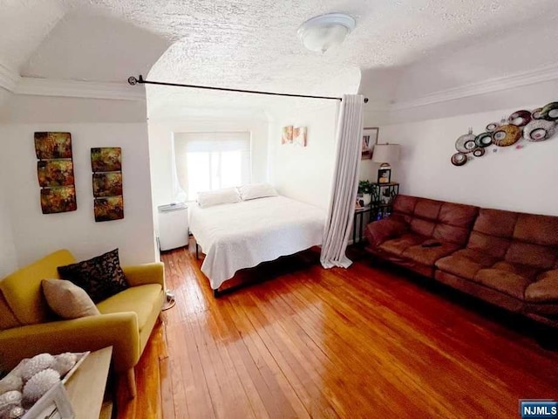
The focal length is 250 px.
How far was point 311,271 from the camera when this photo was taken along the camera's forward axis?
323cm

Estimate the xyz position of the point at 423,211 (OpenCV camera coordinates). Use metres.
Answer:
(1.90, 0.03, 3.30)

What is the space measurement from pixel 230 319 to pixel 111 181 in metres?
1.61

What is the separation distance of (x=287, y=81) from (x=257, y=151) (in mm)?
2113

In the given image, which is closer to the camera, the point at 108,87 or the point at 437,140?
the point at 108,87

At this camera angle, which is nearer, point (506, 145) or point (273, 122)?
point (506, 145)

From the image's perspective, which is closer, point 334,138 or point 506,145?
point 506,145

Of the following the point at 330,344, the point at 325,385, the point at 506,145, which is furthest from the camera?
the point at 506,145

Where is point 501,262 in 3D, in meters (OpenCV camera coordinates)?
(2.20, 0.52, 2.47)

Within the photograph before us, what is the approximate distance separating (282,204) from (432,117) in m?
2.37

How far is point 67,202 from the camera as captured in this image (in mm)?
2018

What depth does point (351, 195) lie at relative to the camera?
326cm

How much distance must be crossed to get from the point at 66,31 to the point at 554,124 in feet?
13.1

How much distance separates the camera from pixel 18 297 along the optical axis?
4.77 ft

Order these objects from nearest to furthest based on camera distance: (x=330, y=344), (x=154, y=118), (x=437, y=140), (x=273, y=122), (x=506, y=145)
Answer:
(x=330, y=344)
(x=506, y=145)
(x=437, y=140)
(x=154, y=118)
(x=273, y=122)

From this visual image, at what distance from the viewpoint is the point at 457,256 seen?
2604mm

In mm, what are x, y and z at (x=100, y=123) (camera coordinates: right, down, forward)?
(-1442, -695, 2021)

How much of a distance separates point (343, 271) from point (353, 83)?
2.33 m

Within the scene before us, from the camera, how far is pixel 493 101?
266 cm

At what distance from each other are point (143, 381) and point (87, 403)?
0.64m

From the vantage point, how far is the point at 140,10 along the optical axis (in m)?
1.46

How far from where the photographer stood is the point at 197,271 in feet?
10.8

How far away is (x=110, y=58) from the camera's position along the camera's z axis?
1.78m
